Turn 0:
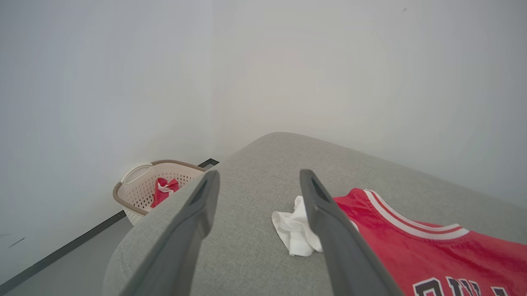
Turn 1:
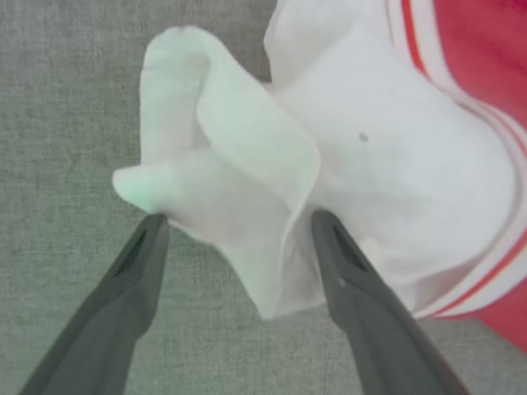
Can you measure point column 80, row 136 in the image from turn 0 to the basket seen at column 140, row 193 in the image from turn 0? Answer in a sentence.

A straight line from point column 80, row 136 in the image from turn 0 to the basket seen at column 140, row 193 in the image from turn 0 would be 10.0 inches long.

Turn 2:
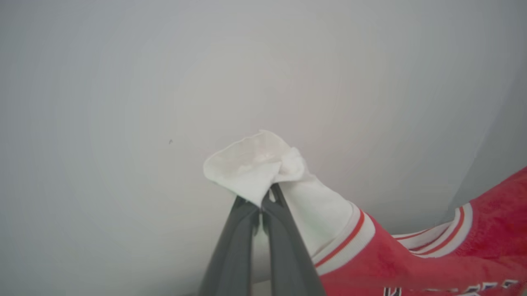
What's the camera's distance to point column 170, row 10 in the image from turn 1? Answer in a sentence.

In camera coordinates, point column 170, row 10 in the image from turn 1 has a depth of 4.9 inches.

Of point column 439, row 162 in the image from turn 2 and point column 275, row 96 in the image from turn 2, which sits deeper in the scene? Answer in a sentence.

Out of point column 439, row 162 in the image from turn 2 and point column 275, row 96 in the image from turn 2, the one further from the camera is point column 439, row 162 in the image from turn 2.

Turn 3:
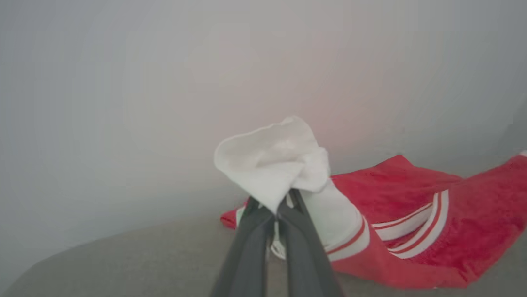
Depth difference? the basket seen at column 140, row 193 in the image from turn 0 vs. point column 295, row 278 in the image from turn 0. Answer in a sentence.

From the camera, the basket seen at column 140, row 193 in the image from turn 0 is more distant than point column 295, row 278 in the image from turn 0 by 16.8 inches.

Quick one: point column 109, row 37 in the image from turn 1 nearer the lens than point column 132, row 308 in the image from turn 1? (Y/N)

N.

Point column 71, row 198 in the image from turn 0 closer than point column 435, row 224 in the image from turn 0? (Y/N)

N.

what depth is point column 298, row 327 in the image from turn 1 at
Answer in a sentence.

The camera is separated from point column 298, row 327 in the image from turn 1 by 6.0 inches.

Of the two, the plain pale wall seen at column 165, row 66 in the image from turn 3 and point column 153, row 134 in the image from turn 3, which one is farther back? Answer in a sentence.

Depth comparison of the plain pale wall seen at column 165, row 66 in the image from turn 3 and point column 153, row 134 in the image from turn 3: the farther is point column 153, row 134 in the image from turn 3.

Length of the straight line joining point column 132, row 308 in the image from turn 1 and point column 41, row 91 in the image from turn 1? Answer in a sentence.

distance from point column 132, row 308 in the image from turn 1 to point column 41, row 91 in the image from turn 1 is roughly 3.7 inches

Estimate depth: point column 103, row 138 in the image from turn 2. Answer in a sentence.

Along the camera's viewing axis, point column 103, row 138 in the image from turn 2 is 12.2 inches out.

